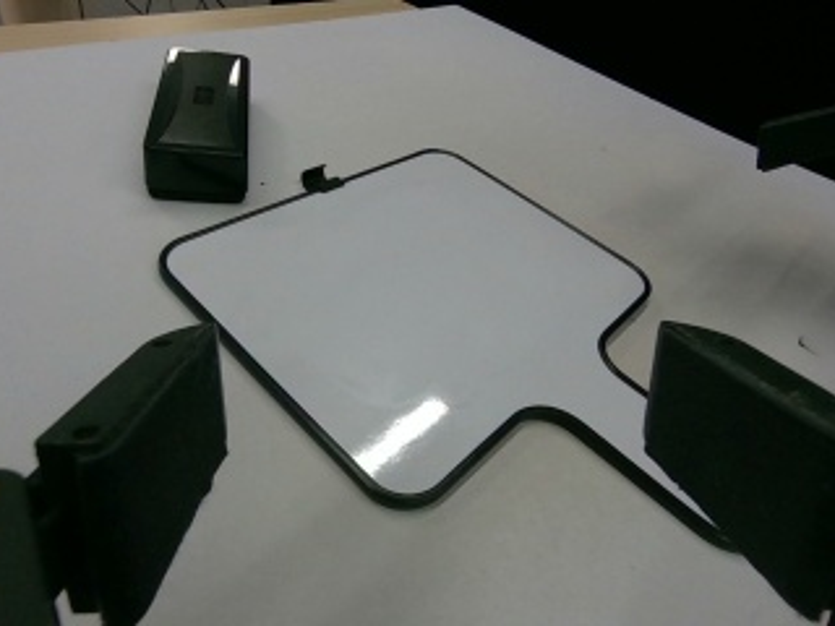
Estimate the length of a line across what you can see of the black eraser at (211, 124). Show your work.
Real span ≈ 4.7 cm
Edge pixels: (150, 123), (246, 126)
Span in the image = √((246 - 150)² + (126 - 123)²) = 96 px
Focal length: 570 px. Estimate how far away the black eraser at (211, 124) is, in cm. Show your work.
Distance from the camera = focal length · real span / span in the image = 570 · 4.7 / 96 = 27.9 cm
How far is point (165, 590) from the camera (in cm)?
15.7
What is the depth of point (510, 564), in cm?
18.2
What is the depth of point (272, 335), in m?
0.228
